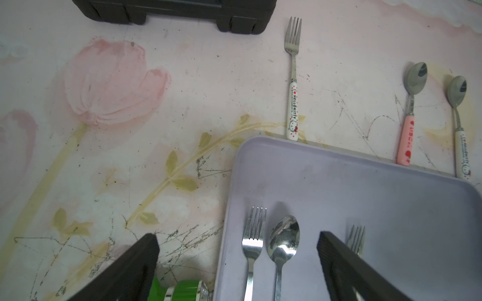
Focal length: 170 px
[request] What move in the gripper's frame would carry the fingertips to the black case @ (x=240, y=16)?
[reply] 2mm right / 130mm up / 198mm forward
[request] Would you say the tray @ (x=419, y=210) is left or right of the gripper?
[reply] Right
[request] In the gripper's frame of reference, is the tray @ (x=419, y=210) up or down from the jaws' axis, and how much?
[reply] 96mm down
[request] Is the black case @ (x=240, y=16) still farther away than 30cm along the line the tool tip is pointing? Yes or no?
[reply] No
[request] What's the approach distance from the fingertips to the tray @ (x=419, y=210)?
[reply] 114mm
